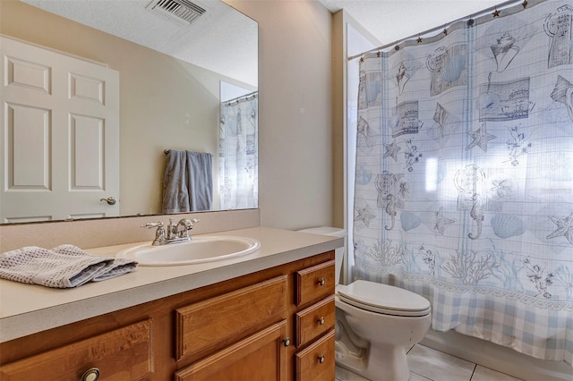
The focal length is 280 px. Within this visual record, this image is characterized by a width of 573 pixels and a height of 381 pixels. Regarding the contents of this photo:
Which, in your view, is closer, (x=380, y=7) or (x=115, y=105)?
(x=115, y=105)

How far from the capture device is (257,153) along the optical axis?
1.59 metres

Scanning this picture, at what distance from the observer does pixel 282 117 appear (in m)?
1.76

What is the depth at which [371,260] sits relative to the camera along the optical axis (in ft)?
6.60

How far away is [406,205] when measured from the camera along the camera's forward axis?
186 centimetres

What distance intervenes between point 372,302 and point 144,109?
1.43 meters

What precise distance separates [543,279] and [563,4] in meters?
1.38

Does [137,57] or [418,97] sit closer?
[137,57]

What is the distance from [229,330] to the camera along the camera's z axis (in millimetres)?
777

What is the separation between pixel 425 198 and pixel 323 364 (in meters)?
1.19

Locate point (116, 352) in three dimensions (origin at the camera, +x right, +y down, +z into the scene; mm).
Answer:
(-354, 339, 582)

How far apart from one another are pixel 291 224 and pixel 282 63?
1.02 meters

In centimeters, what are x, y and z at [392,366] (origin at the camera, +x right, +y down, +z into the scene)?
(58, 97, 153)

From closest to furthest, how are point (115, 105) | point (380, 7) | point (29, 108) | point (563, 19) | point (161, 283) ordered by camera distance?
point (161, 283) < point (29, 108) < point (115, 105) < point (563, 19) < point (380, 7)

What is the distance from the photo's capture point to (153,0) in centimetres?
117

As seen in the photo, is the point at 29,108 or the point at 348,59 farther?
the point at 348,59

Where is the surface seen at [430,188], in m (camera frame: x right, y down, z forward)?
(0.92, -0.01, 1.78)

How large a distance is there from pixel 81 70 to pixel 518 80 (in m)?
2.05

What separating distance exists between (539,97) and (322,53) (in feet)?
4.39

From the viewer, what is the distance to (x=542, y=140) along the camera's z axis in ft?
4.69

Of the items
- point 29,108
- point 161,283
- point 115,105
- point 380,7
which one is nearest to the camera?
point 161,283

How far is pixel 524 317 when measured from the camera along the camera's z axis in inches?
58.7

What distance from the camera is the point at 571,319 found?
4.56 ft
